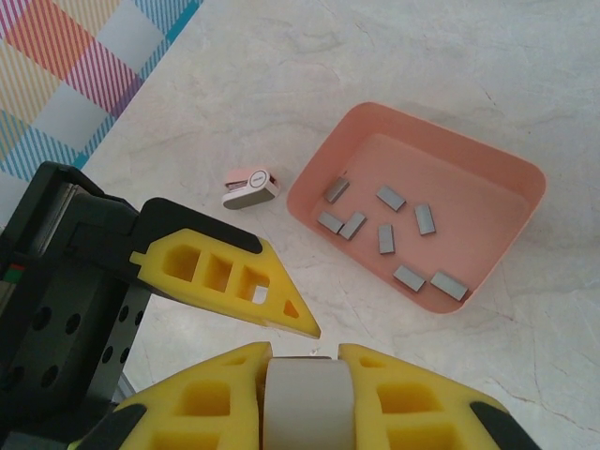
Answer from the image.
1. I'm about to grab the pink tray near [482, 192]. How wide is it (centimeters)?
18.0
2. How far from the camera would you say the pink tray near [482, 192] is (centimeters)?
30.9
